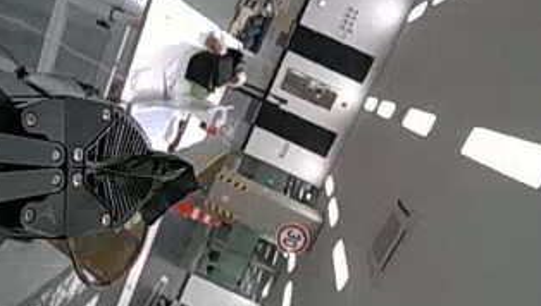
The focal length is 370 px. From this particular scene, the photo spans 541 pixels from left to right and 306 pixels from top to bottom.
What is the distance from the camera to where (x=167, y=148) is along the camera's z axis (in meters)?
1.600

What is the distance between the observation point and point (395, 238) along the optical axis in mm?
4047

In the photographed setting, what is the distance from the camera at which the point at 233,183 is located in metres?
7.662

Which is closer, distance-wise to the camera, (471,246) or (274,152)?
(471,246)

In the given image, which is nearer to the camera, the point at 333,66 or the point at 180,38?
the point at 180,38

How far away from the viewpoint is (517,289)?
2102 mm

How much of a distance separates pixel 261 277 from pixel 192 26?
955.1 centimetres

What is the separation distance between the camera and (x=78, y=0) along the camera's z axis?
1.143m

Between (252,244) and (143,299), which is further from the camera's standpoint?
(252,244)

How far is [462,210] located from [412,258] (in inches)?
28.45

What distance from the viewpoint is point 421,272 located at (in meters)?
3.214

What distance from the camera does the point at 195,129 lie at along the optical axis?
1.923m

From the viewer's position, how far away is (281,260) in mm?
10020

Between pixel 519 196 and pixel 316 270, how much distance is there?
4746 mm

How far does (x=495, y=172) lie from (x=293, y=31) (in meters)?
7.193

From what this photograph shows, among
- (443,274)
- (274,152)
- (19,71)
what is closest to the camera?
(19,71)

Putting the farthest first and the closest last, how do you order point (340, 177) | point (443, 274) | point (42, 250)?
point (340, 177)
point (443, 274)
point (42, 250)

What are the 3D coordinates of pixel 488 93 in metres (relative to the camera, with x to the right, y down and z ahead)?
(2.041, -0.556, 3.497)

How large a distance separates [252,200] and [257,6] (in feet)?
13.199

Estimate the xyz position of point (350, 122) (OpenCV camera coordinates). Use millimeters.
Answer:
(2027, -757, 9493)

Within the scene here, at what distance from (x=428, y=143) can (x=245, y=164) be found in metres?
5.906

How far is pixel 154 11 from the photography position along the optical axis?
1.023 meters

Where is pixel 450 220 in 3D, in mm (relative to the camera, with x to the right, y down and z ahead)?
(1523, 578, 3126)
